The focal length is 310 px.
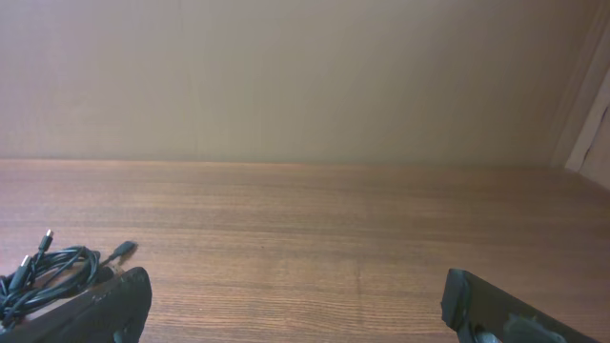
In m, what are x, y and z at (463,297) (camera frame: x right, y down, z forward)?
(0.046, 0.036, 0.087)

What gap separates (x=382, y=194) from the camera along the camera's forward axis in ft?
1.721

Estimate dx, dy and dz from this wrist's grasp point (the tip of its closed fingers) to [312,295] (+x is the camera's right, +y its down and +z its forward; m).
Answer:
(0.011, 0.098, 0.232)

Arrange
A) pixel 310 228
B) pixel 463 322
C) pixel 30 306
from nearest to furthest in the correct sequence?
pixel 463 322
pixel 30 306
pixel 310 228

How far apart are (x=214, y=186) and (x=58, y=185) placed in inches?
10.84

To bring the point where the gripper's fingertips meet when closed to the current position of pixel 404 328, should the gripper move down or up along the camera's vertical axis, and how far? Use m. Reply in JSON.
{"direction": "down", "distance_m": 0.115}

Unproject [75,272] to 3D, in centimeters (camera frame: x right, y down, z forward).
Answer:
(-25.8, 11.6, 34.9)

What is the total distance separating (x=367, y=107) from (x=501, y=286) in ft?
1.234

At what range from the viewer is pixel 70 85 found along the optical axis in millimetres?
592

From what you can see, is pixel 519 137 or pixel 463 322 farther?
pixel 519 137

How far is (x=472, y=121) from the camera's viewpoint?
61.0cm

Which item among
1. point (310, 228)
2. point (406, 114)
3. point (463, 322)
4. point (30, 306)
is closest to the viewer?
point (463, 322)

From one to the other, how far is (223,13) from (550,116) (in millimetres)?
651

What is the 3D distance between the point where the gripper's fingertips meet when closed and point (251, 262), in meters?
0.294

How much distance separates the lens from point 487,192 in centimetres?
53.2

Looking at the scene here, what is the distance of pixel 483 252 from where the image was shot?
0.392 metres

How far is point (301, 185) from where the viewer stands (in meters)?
0.549

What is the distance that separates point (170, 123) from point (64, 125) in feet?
0.723

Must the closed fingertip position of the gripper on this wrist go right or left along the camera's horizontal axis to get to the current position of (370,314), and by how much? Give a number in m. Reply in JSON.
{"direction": "right", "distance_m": 0.068}

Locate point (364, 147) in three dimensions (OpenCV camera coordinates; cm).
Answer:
(12.9, -4.9, 63.7)

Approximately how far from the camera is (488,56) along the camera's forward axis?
21.97 inches

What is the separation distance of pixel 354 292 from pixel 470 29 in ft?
1.630

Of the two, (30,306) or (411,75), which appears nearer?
(30,306)

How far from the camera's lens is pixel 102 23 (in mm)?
546

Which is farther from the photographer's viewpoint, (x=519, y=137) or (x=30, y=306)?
(x=519, y=137)

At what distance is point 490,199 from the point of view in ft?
1.679

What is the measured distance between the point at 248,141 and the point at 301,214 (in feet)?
0.781
